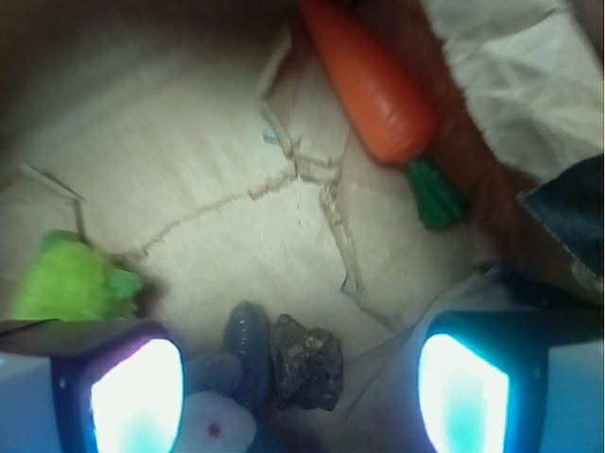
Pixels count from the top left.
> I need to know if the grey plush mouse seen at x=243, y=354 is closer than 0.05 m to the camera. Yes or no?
no
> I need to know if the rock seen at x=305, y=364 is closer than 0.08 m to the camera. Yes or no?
no
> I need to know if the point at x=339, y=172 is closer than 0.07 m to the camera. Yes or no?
no
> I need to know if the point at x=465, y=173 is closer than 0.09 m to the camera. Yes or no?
no
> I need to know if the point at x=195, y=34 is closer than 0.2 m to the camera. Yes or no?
yes
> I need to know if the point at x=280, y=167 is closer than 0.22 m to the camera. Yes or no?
yes
